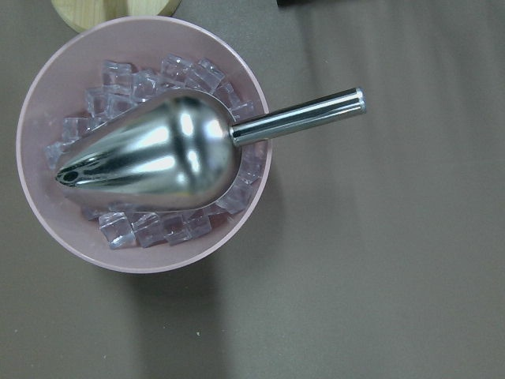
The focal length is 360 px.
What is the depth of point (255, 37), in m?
0.38
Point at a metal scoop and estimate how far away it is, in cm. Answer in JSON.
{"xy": [158, 154], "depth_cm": 26.7}
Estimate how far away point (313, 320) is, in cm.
36.3
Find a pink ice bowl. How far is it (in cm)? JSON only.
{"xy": [47, 205], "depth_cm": 29.3}
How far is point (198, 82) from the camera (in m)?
0.32
